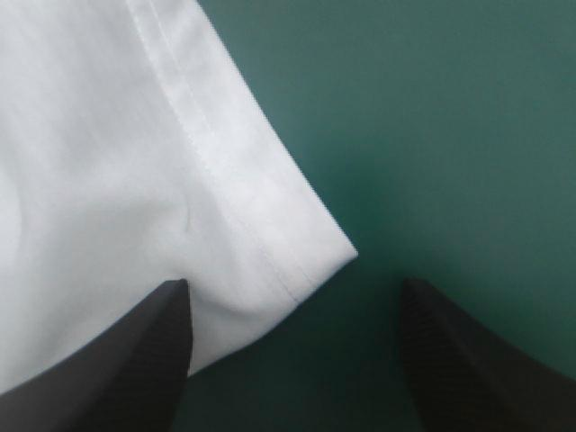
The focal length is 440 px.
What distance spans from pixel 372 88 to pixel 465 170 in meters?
0.036

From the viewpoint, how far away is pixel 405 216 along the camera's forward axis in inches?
5.19

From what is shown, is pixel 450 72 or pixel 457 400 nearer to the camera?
pixel 457 400

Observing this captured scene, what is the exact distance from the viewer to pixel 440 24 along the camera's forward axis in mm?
130

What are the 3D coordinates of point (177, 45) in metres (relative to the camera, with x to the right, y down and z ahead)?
(-0.032, -0.044, 0.132)

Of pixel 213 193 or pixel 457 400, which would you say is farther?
pixel 213 193

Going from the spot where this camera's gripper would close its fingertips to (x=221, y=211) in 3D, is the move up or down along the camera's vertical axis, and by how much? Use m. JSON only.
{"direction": "up", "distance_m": 0.028}

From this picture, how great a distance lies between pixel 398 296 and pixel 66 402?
9.3cm

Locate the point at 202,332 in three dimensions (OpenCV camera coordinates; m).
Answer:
(-0.023, 0.038, 0.124)

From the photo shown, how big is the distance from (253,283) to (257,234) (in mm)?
14

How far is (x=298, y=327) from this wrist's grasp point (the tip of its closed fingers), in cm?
1.7

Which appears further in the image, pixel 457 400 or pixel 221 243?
pixel 221 243

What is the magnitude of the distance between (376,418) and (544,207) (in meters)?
0.078

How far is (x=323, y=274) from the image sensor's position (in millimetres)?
129

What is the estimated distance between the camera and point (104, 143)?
0.112 m

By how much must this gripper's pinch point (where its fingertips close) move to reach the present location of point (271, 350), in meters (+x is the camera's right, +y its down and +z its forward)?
(-0.006, 0.016, 0.016)

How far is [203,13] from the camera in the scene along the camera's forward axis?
0.138 m

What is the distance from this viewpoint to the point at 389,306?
0.437 ft

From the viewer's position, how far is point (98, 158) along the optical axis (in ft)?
0.364

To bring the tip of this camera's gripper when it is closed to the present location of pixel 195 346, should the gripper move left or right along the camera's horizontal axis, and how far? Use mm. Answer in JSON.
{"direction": "left", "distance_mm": 27}

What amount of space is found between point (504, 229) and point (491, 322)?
0.089 feet

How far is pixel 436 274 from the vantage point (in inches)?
5.15

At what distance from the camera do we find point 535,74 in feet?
0.415

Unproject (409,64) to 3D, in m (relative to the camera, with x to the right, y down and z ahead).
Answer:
(0.036, -0.038, 0.131)
